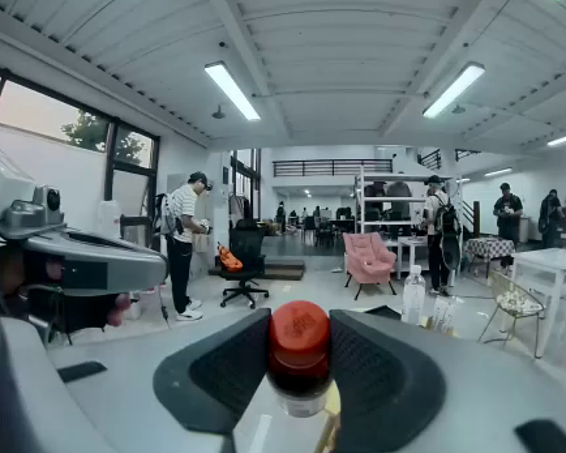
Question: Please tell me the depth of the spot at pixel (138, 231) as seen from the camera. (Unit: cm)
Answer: 309.4

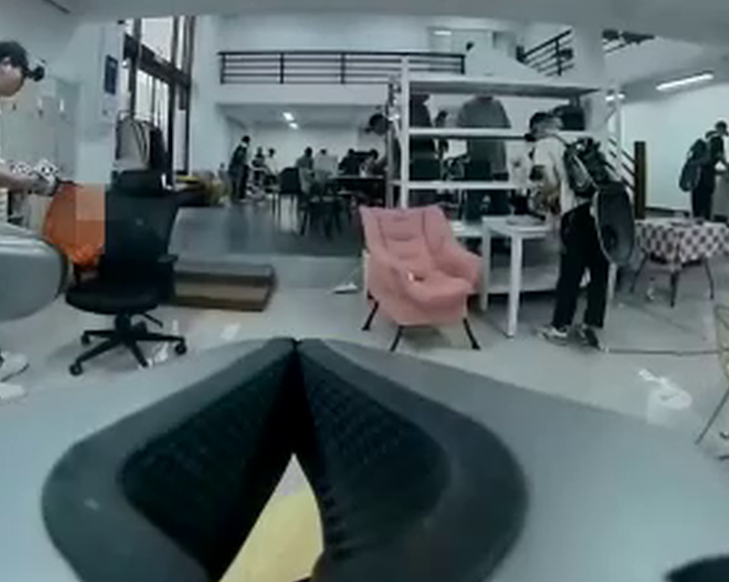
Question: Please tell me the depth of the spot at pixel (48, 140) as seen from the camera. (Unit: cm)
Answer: 239.5

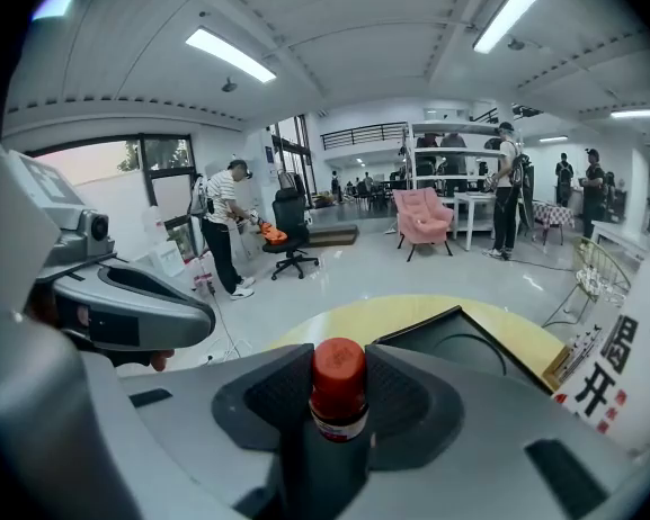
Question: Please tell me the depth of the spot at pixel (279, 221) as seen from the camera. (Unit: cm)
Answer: 233.4

